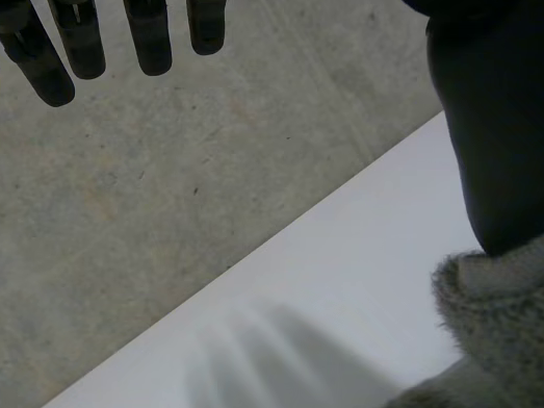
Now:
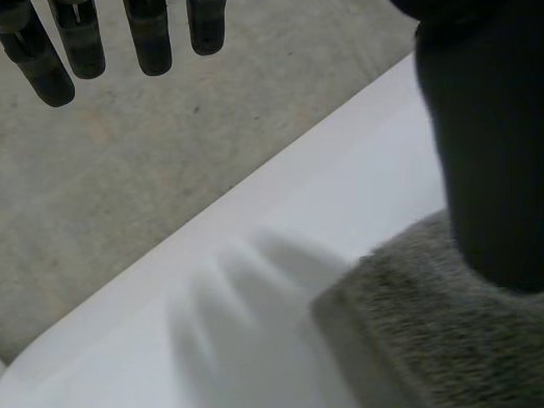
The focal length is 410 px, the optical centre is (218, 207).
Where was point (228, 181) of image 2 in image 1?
[225, 261]
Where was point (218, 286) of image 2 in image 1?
[213, 399]
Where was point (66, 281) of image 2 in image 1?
[58, 361]
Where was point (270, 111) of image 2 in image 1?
[269, 193]
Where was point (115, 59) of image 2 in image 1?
[118, 142]
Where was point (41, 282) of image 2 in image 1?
[32, 362]
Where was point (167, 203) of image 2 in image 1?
[164, 282]
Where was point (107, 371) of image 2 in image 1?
out of view
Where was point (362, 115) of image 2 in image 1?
[359, 204]
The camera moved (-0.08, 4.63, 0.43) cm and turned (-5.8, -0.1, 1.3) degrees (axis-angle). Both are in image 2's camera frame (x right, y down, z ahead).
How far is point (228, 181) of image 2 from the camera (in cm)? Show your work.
Match in image 1: (225, 261)
Lens distortion: small
With the camera's turn undone = (225, 261) rotated by (5.8, 0.1, -1.3) degrees = (226, 219)
Shift in y = 219 − 181 = 38 px
Pixels from centre = 219 − 207 = 12 px
Depth = (focal length × move down − pixels from centre × move ahead) / shift = (410 × 4.63 − 12 × 0.43) / 38 = (1898.3 − 5.16) / 38 = 1893.14 / 38 = 49.8 cm
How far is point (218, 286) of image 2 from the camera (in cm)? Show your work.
Match in image 1: (213, 399)
Lens distortion: small
With the camera's turn undone = (213, 399) rotated by (5.8, 0.1, -1.3) degrees = (218, 351)
Shift in y = 351 − 286 = 65 px
Pixels from centre = 351 − 207 = 144 px
Depth = (focal length × move down − pixels from centre × move ahead) / shift = (410 × 4.63 − 144 × 0.43) / 65 = (1898.3 − 61.92) / 65 = 1836.38 / 65 = 28.3 cm
